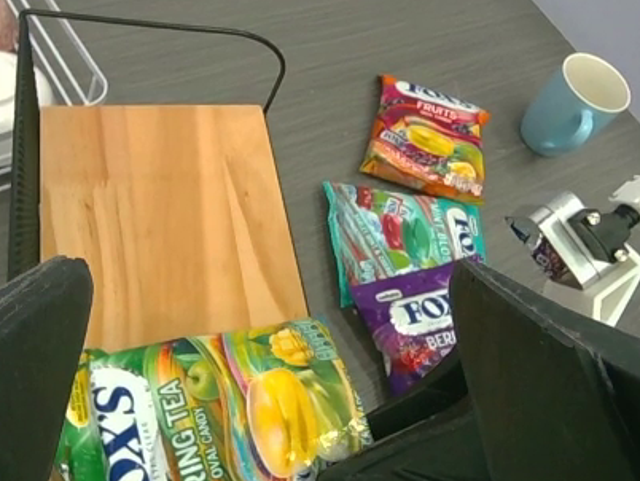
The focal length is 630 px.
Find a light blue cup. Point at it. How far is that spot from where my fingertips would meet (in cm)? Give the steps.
Where the fingertips would meet: pixel (269, 272), depth ≈ 14.9 cm
Light blue cup: pixel (585, 96), depth ≈ 69.5 cm
Forward = object depth - fingertip depth = 69.5 - 14.9 = 54.6 cm
Right of the fingertips ≈ 34.0 cm
Down from the fingertips ≈ -13.0 cm
Straight-line distance = √(forward² + right² + down²) = √(54.6² + 34.0² + (-13.0)²) = 65.6 cm
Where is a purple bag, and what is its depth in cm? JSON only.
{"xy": [403, 308], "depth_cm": 53.1}
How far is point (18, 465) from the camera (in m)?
0.108
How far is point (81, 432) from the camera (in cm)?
28.4
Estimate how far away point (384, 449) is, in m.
0.261
